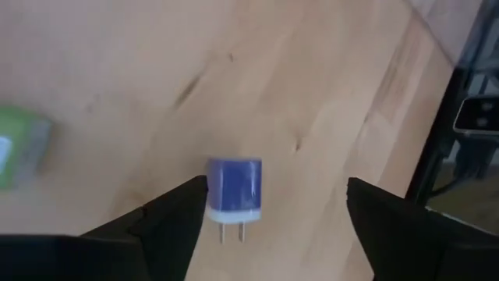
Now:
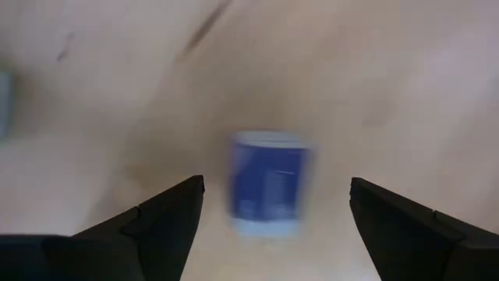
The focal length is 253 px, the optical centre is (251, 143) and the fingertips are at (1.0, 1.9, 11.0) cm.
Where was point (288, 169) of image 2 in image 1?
[248, 175]
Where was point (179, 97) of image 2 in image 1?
[171, 136]
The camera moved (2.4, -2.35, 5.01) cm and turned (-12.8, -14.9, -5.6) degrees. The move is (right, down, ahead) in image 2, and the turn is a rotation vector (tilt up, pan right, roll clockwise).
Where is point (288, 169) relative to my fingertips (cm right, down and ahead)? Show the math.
Match in image 1: (248, 175)
Lens distortion: small
Without the rotation = (248, 175) rotated by (12.8, 14.9, 5.6) degrees = (315, 121)
Parallax in y = 121 - 169 = -48 px
Pixels from centre = 121 - 143 = -22 px
Depth = (focal length · move down - pixels from centre · move ahead) / parallax = (253 · (-2.35) - (-22) · 5.01) / (-48) = (-594.55 - (-110.22)) / (-48) = -484.33 / (-48) = 10.1 cm
Right of the camera = (x - centre x) · depth / focal length = (288 - 251) · 10.1 / 253 = 1.5 cm
Down from the camera = (y - centre y) · depth / focal length = (169 - 143) · 10.1 / 253 = 1.0 cm
Offset = (right, down, depth) - fingertips = (1.5, 1.0, 10.1) - (1.0, 1.9, 11.0) = (0.5, -0.9, -0.9) cm
Between the fingers? maybe
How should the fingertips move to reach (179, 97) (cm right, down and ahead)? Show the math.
Match in image 1: (171, 136)
Lens distortion: small
Without the rotation = (171, 136) rotated by (12.8, 14.9, 5.6) degrees = (242, 75)
Parallax in x = 242 - 179 = 63 px
Pixels from centre = 242 - 251 = -9 px
Depth = (focal length · move right - pixels from centre · move ahead) / parallax = (253 · 2.4 - (-9) · 5.01) / 63 = (607.2 - (-45.09)) / 63 = 652.29 / 63 = 10.4 cm
Right of the camera = (x - centre x) · depth / focal length = (179 - 251) · 10.4 / 253 = -3.0 cm
Down from the camera = (y - centre y) · depth / focal length = (97 - 143) · 10.4 / 253 = -1.9 cm
Offset = (right, down, depth) - fingertips = (-3.0, -1.9, 10.4) - (1.0, 1.9, 11.0) = (-4.0, -3.8, -0.6) cm
Between the fingers? no
